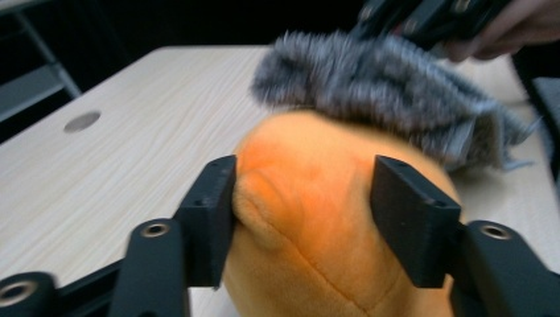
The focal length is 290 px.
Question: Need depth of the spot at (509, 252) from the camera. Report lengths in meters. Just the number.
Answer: 0.058

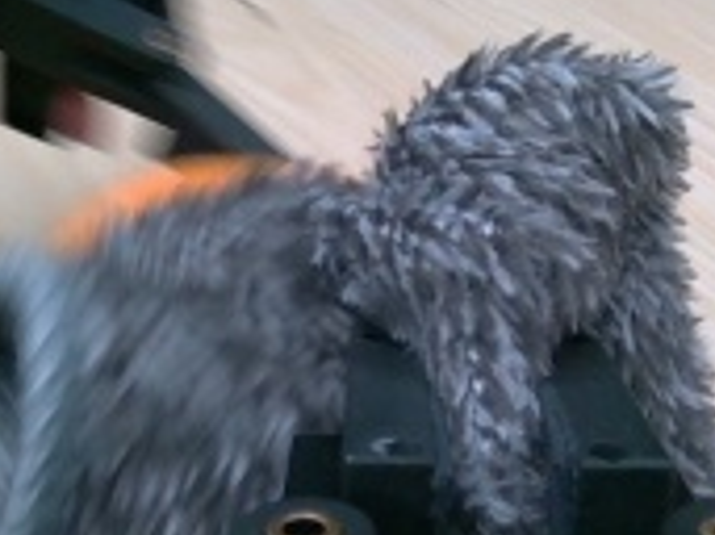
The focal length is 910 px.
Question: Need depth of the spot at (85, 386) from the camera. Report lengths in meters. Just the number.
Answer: 0.094

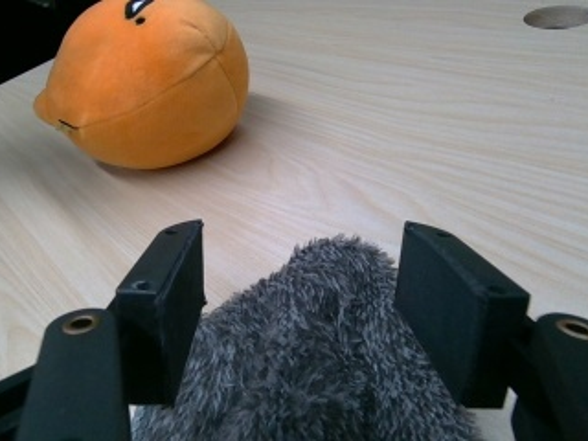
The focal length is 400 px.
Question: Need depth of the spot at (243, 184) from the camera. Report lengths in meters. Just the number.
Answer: 0.256

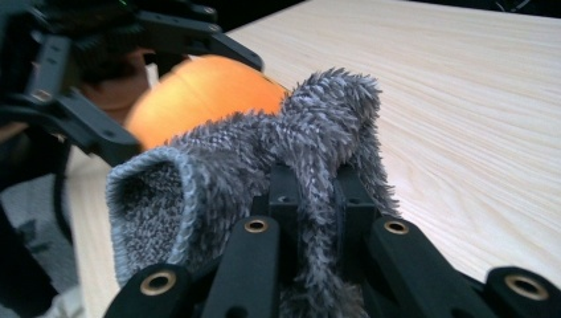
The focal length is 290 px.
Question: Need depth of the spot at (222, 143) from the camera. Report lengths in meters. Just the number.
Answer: 0.098

